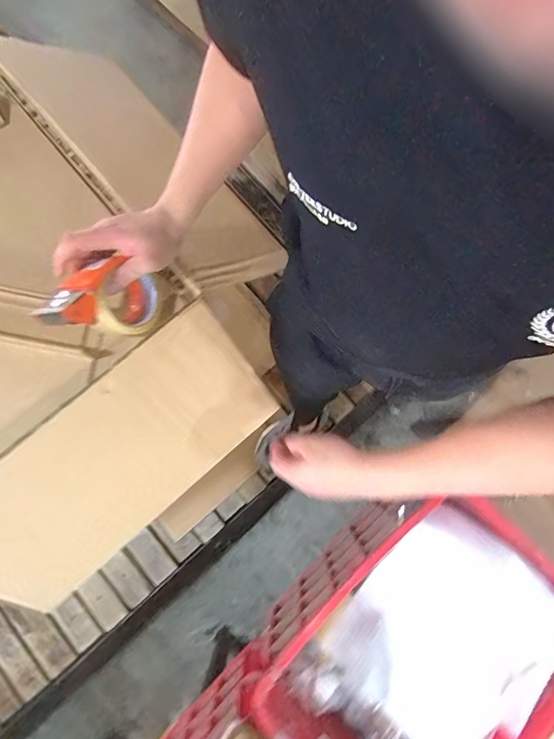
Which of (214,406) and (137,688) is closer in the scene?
(214,406)

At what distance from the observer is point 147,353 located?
553mm

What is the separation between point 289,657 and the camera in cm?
82.1

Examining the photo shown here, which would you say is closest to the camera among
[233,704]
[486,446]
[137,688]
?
[486,446]

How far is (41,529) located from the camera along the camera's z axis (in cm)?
58.9

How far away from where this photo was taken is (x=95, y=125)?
2.220 feet

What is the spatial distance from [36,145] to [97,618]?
1383mm

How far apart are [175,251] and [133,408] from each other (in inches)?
8.55

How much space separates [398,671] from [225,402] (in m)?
0.69

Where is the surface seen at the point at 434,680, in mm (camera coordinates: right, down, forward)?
(315, 623, 848)

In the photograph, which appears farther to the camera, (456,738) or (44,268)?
(456,738)

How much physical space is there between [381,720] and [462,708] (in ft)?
0.52

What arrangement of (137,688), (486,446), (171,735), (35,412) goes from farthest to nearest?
(137,688), (171,735), (35,412), (486,446)

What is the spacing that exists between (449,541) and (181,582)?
4.535 ft

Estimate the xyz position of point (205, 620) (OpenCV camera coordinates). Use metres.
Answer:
(-0.322, 1.131, 1.912)

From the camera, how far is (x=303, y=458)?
0.51 metres

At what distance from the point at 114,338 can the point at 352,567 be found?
701 millimetres

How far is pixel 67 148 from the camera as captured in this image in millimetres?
619

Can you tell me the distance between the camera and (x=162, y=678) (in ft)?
6.19

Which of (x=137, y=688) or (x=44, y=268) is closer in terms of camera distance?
(x=44, y=268)

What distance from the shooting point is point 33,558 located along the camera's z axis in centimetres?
59.8

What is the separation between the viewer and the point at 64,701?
1863 millimetres

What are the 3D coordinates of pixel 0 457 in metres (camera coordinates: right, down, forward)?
(-0.347, 0.111, 0.533)
